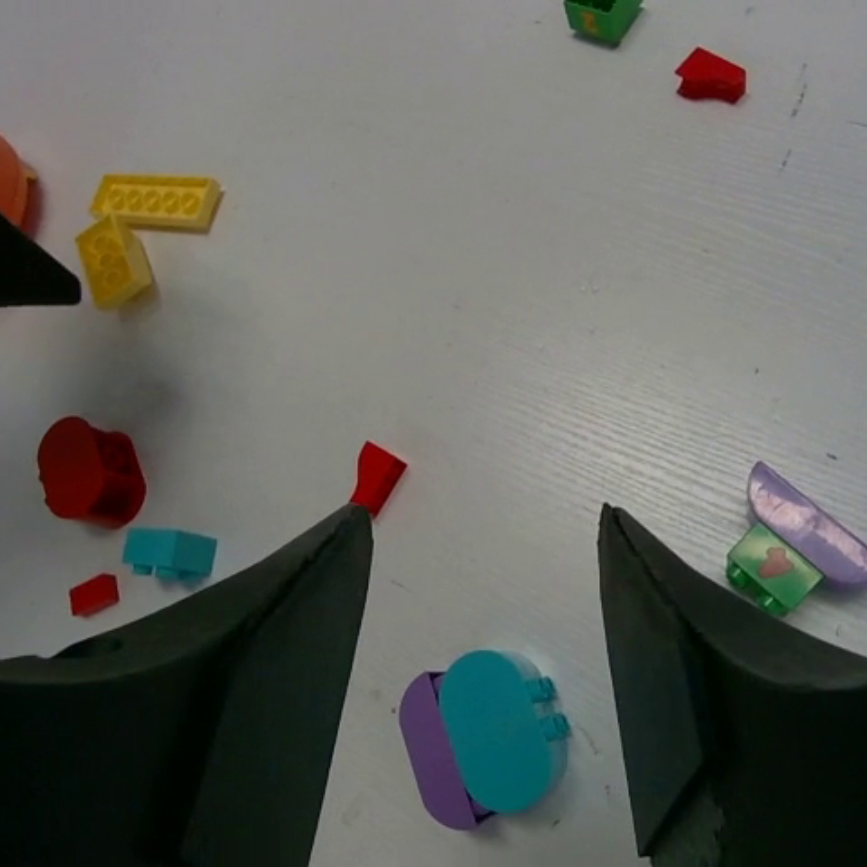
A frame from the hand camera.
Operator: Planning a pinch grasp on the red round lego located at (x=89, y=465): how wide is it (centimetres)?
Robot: Approx. 5.9 cm
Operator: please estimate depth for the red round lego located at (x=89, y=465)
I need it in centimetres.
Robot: Approx. 38.6 cm
